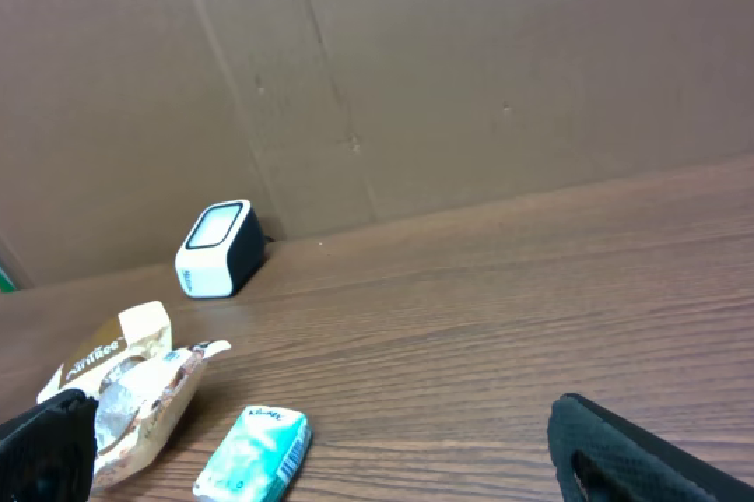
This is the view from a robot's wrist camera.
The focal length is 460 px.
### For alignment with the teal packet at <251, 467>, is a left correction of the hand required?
yes

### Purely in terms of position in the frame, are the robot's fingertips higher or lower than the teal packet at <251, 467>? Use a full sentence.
In the frame, the robot's fingertips appear higher than the teal packet at <251, 467>.

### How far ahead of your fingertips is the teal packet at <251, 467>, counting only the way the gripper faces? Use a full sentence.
Looking down the gripper's axis, the fingertips are behind the teal packet at <251, 467> by 0.136 meters.

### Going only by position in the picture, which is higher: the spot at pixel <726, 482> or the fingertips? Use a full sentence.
In the picture, the fingertips appear higher than the spot at pixel <726, 482>.

